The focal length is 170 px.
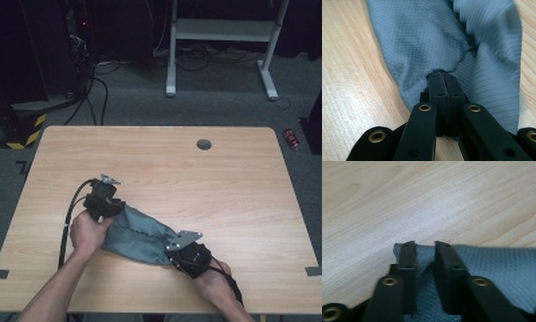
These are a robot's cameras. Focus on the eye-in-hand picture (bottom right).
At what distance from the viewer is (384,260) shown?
13.9 centimetres

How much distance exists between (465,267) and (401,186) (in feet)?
0.388

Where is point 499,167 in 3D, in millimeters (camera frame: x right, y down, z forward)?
(76, -81, 196)

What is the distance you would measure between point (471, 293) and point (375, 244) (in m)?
0.099

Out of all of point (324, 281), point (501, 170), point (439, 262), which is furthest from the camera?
point (501, 170)

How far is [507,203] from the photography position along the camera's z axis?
0.590ft

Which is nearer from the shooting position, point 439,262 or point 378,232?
point 439,262

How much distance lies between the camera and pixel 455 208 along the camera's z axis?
0.168m

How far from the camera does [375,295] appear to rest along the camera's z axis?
60mm

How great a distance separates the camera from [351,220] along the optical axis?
0.146 metres

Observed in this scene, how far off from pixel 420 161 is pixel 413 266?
5.61 inches

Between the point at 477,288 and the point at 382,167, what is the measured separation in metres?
0.156

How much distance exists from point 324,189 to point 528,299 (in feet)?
0.644

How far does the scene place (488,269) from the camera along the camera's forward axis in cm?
13.2

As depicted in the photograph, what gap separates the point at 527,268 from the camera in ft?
0.456

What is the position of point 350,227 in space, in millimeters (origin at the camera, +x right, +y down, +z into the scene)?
(-71, -13, 144)

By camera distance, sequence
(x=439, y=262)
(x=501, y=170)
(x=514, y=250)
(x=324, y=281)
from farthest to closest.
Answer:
1. (x=501, y=170)
2. (x=514, y=250)
3. (x=324, y=281)
4. (x=439, y=262)

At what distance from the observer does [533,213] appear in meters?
0.180

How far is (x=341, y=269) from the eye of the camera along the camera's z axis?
0.426 ft

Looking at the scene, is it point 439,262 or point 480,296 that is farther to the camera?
point 439,262

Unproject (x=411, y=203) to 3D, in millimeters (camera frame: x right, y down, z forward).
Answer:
(-17, -36, 162)

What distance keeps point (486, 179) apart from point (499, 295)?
0.500ft

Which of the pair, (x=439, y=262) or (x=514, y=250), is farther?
(x=514, y=250)
